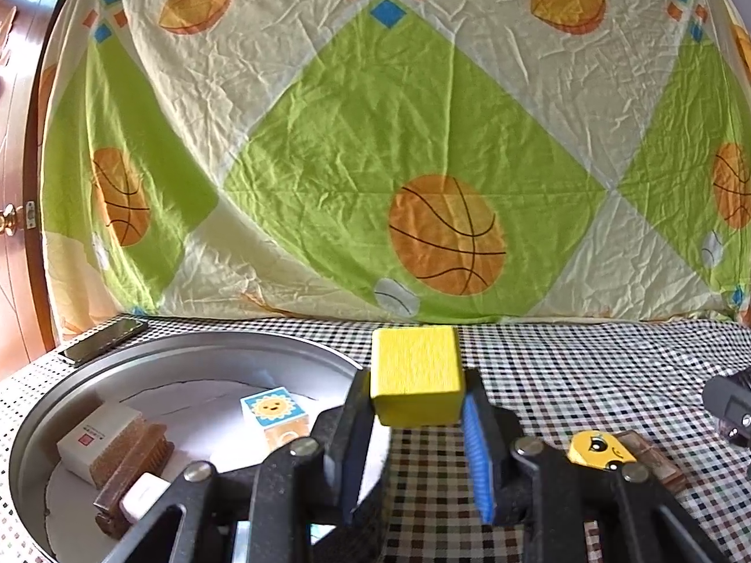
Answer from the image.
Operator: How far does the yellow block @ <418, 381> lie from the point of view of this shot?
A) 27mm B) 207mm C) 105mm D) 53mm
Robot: C
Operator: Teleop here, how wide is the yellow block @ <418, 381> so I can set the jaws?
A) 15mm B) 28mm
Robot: B
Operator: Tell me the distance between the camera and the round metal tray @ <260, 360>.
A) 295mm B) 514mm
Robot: A
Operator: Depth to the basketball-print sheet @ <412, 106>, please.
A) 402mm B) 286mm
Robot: A
